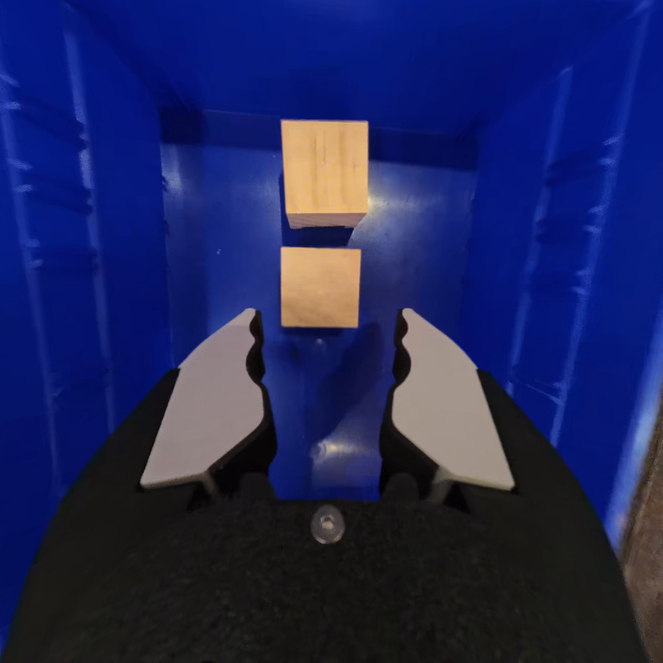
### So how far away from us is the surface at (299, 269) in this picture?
13.5 cm

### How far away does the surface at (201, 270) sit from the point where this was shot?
16.8 cm

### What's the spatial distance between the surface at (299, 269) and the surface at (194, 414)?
8.3 cm

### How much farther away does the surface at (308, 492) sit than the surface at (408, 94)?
6.8 cm

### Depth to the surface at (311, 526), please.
4.9 cm

